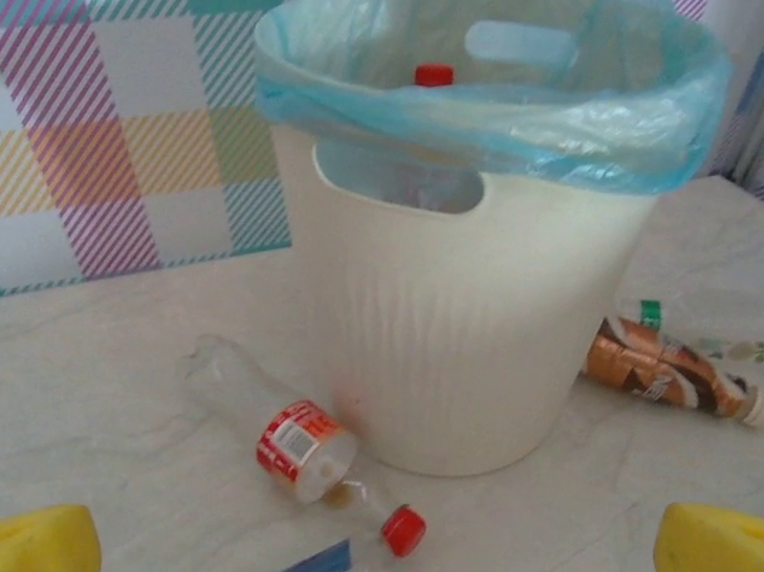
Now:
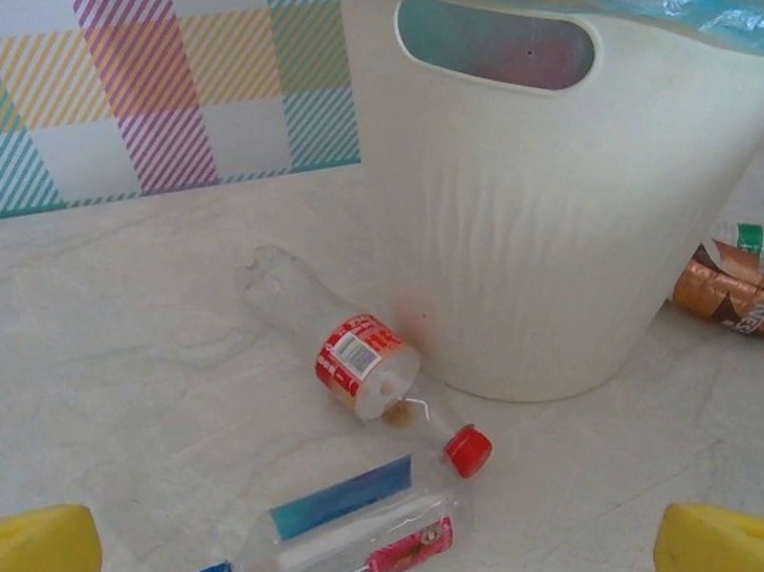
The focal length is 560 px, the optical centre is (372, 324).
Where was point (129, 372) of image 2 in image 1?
[68, 465]
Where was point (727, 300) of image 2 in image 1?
[633, 371]
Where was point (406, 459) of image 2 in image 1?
[345, 542]
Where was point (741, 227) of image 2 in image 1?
[643, 303]
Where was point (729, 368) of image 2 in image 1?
[640, 433]
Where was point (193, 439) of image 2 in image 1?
[134, 532]
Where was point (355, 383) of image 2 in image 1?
[295, 470]
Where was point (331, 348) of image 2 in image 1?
[271, 435]
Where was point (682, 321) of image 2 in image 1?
[596, 391]
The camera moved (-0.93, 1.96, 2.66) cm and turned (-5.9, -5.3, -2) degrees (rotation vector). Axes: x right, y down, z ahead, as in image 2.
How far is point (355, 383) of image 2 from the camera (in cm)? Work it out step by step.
Same point in image 1: (295, 470)
Lens distortion: small
With the camera's turn undone = (295, 470) rotated by (5.9, 5.3, 2) degrees = (344, 407)
Parallax in y = 407 − 383 = 24 px
Pixels from centre = 407 − 324 = 83 px
Depth = (focal length × move down − pixels from centre × move ahead) / parallax = (560 × 1.96 − 83 × 2.66) / 24 = (1097.6 − 220.78) / 24 = 876.82 / 24 = 36.5 cm
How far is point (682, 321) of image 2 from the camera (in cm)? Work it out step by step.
Same point in image 1: (596, 391)
Lens distortion: small
With the camera's turn undone = (596, 391) rotated by (5.9, 5.3, 2) degrees = (655, 344)
Parallax in x = 655 − 682 = -27 px
Pixels from centre = 655 − 372 = 283 px
Depth = (focal length × move right − pixels from centre × move ahead) / parallax = (560 × (-0.93) − 283 × 2.66) / (-27) = (-520.8 − 752.78) / (-27) = -1273.58 / (-27) = 47.2 cm
